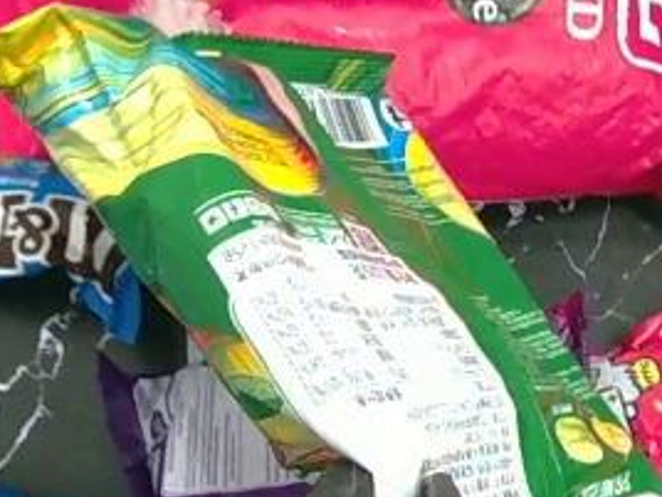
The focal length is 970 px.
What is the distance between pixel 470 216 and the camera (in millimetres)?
220

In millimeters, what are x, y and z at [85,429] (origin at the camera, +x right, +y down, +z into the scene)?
(-82, 61, 326)

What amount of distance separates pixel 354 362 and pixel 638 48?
195 millimetres

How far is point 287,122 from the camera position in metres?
0.190

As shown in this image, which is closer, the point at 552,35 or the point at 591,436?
the point at 591,436

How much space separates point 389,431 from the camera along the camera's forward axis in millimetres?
139

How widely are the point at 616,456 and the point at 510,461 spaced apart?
36 millimetres

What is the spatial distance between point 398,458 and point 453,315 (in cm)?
4.5

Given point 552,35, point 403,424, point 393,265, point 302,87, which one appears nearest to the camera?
point 403,424

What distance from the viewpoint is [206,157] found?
0.520 ft

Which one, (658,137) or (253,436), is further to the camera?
(658,137)

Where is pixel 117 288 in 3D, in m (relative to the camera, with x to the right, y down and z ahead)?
(-0.067, 0.013, 0.313)

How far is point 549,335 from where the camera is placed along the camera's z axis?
205 millimetres

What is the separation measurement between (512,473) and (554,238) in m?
0.194

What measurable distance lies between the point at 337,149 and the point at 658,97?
0.480 feet

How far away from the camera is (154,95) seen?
0.165 metres

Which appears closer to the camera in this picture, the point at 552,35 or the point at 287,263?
the point at 287,263

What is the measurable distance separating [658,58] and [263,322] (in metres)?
0.206

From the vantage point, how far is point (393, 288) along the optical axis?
169mm

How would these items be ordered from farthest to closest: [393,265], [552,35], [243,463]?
[552,35]
[243,463]
[393,265]

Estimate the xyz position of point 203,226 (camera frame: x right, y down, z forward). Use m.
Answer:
(-0.019, -0.003, 0.152)

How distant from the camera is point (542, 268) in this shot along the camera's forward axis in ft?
1.107

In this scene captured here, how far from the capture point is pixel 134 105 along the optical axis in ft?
0.537
